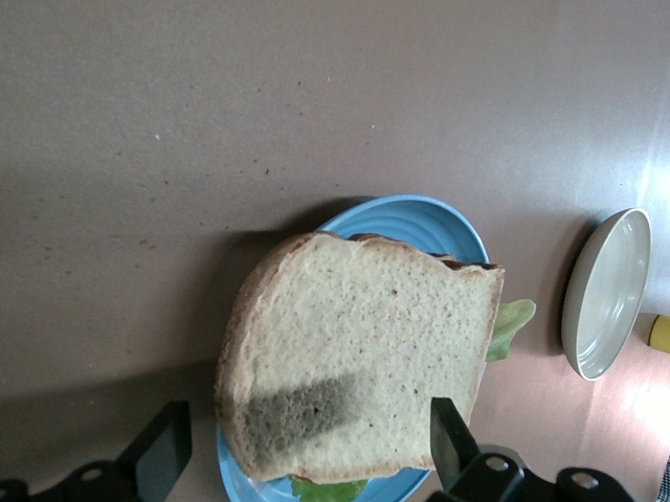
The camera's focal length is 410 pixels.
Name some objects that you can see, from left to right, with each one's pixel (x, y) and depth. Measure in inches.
- bread slice: [336, 350], 6.7 in
- blue plate: [426, 223], 9.4 in
- green lettuce leaf: [512, 317], 9.8 in
- white bowl: [607, 281], 19.0 in

